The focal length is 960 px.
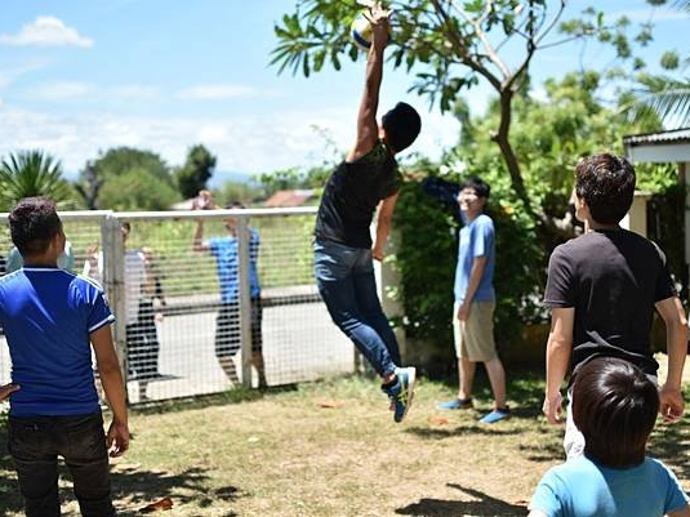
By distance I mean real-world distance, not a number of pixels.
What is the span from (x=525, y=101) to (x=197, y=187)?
156 ft

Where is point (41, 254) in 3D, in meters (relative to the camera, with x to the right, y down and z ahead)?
(-1.27, -0.02, 4.04)

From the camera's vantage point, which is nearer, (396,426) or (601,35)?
(396,426)

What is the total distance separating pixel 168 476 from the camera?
6654 mm

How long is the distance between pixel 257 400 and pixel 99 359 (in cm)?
526

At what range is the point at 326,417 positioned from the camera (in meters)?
8.39

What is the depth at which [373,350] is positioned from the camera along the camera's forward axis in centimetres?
574

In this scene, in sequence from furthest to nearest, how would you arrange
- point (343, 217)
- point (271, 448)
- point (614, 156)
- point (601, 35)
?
point (601, 35) > point (271, 448) > point (343, 217) > point (614, 156)

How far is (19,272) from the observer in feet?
13.5

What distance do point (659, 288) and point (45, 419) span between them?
8.61 feet

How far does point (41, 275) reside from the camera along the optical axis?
404 cm

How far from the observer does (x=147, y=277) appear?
354 inches

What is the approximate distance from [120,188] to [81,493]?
5993 cm

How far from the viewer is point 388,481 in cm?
634

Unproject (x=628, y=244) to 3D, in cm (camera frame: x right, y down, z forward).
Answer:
(114, -6, 384)

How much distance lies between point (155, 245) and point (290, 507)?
398cm

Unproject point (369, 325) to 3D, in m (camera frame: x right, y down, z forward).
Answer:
(0.15, 0.41, 5.94)

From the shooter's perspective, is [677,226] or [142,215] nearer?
[142,215]

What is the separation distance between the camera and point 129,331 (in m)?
8.96

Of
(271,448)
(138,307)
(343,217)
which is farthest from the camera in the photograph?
(138,307)

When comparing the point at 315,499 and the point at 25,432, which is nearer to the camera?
the point at 25,432

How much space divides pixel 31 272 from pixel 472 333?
191 inches

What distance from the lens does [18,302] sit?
4019 mm
